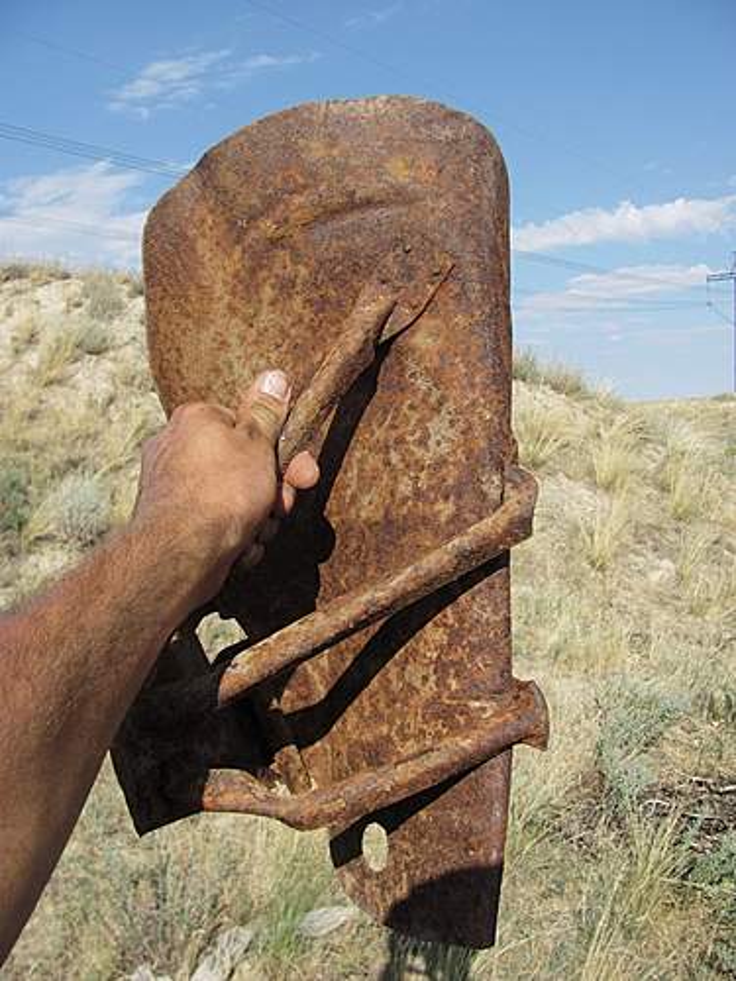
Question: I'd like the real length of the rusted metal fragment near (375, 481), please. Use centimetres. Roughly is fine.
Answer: 42 cm

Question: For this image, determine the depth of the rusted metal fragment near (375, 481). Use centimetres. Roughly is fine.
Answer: 75 cm

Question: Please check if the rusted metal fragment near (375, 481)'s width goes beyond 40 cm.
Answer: no

